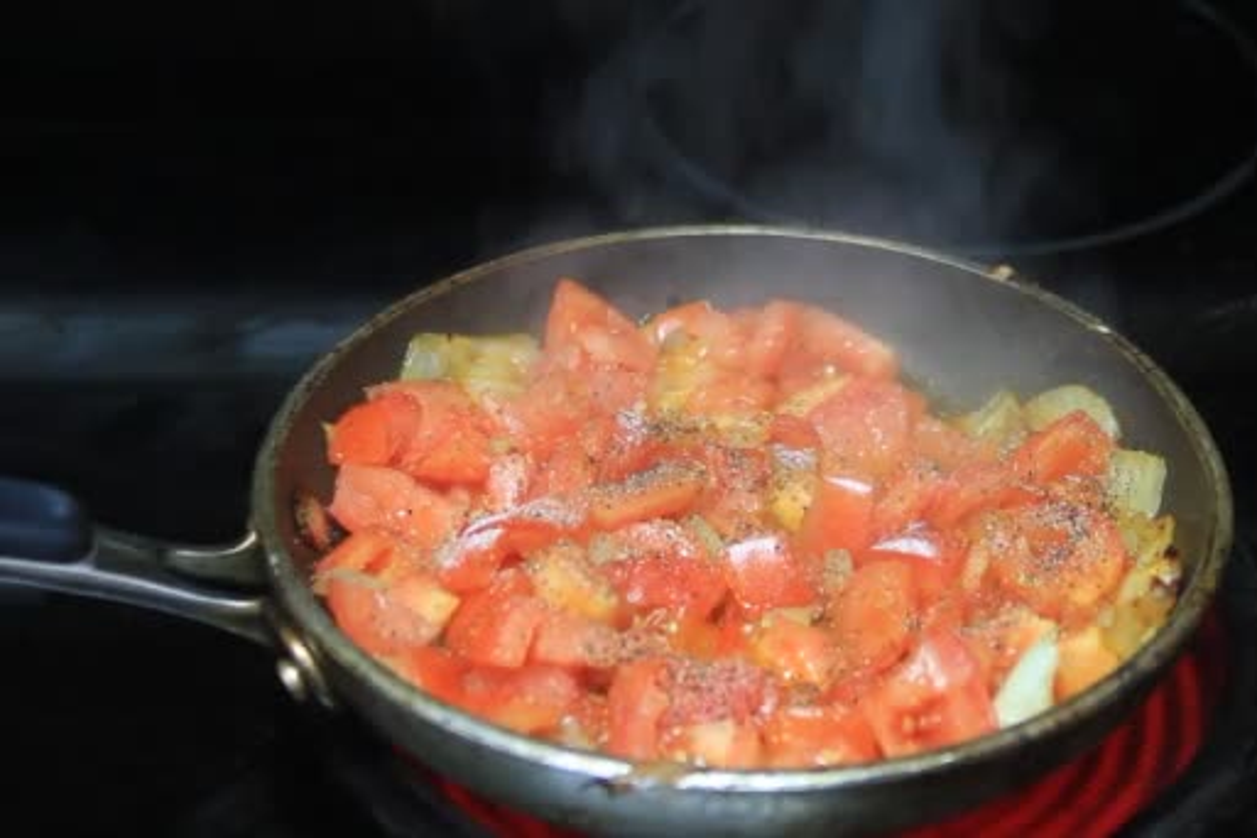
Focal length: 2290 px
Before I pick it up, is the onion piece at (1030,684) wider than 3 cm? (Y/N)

N

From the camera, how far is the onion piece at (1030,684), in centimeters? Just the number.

58.4

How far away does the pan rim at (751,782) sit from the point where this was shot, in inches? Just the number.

20.6

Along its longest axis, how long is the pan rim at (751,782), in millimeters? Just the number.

235

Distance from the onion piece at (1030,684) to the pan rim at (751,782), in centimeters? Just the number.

9.5

